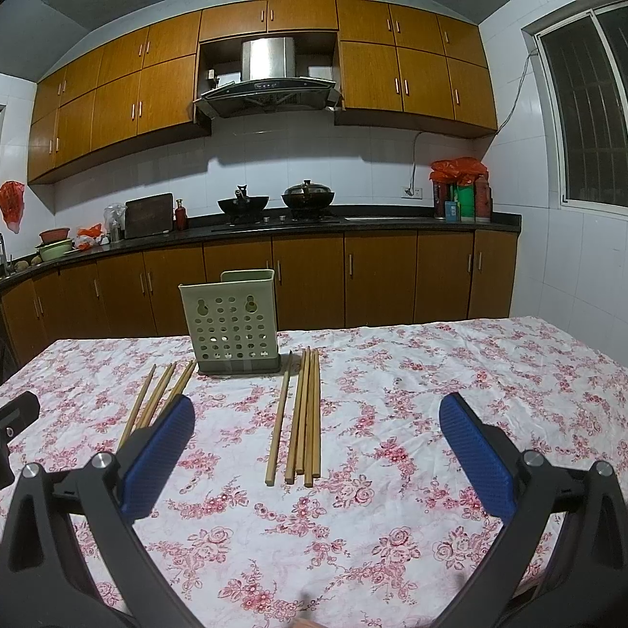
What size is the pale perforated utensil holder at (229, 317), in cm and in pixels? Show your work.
Physical span ≈ 15.6 cm
Edge pixels: (225, 271), (232, 373)
Span in the image = √((232 - 225)² + (373 - 271)²) = 102 px
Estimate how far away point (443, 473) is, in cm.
24.0
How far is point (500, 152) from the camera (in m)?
1.576
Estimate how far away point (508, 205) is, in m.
1.631
